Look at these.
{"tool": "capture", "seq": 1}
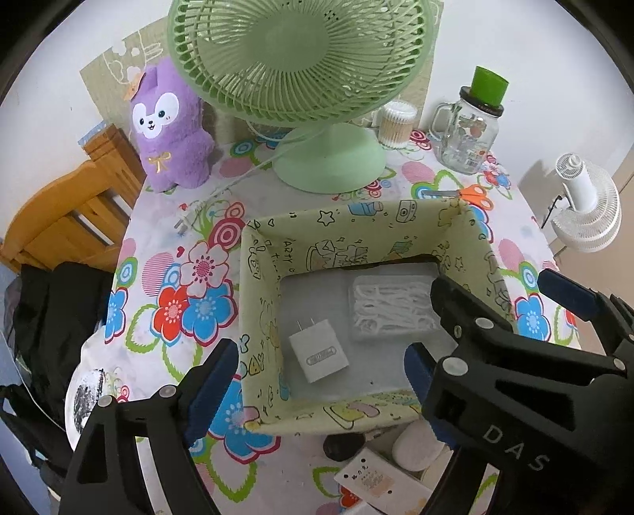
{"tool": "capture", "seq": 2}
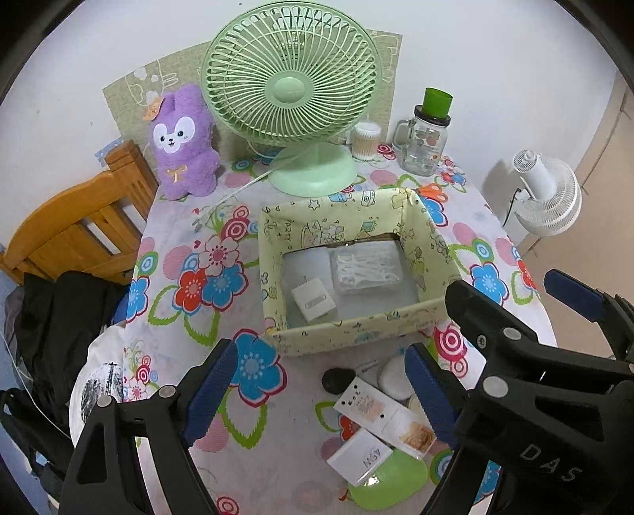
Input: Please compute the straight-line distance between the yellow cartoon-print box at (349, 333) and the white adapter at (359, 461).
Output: Roughly 140mm in a straight line.
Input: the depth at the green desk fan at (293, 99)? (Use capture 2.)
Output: 220mm, roughly.
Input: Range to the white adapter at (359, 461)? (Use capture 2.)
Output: That's 195mm.
